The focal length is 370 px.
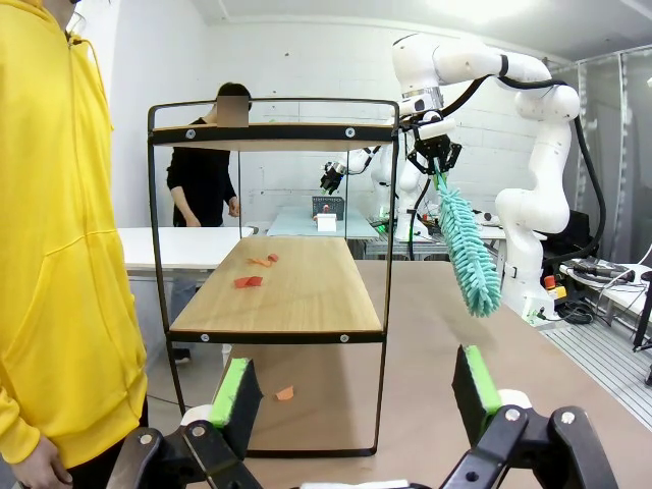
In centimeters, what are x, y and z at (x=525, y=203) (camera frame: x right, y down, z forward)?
(52.3, -16.4, 90.6)

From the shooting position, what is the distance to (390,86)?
3.41 meters

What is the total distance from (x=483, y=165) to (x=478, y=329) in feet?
11.50

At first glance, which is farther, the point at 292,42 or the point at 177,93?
the point at 292,42

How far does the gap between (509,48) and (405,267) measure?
146.71 inches

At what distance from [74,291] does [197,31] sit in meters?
3.36

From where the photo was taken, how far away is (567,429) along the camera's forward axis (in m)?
0.08

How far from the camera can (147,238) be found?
1.38 meters

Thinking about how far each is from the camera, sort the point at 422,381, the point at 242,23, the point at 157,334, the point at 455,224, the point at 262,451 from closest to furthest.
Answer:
the point at 262,451
the point at 422,381
the point at 455,224
the point at 157,334
the point at 242,23

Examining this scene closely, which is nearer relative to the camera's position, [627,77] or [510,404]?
[510,404]

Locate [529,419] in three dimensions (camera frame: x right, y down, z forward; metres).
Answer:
(0.059, 0.047, 0.094)

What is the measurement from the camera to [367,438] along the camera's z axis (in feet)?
1.31

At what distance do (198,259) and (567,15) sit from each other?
3394 mm

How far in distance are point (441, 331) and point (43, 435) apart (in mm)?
660

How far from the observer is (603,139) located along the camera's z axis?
2612mm

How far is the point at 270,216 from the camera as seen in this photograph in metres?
3.62

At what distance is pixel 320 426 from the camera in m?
0.42

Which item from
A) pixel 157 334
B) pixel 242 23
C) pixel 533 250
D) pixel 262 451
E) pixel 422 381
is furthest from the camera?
pixel 242 23

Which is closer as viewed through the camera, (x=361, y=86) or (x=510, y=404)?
(x=510, y=404)

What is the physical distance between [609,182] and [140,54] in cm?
380.0

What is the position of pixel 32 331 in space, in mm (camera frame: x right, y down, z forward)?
(-317, 72, 290)

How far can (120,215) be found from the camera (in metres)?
1.81

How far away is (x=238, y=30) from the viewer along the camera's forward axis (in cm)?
310.8
